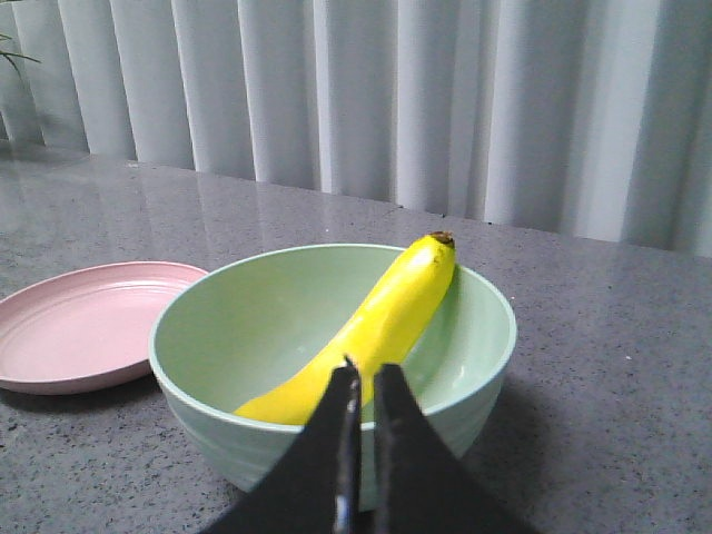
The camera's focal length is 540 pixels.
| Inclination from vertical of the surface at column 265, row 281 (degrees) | 22° |
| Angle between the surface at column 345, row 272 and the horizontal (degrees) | 68° |
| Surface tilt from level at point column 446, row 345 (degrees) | 61° |
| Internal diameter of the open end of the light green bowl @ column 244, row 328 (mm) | 182 mm |
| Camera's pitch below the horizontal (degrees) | 24° |
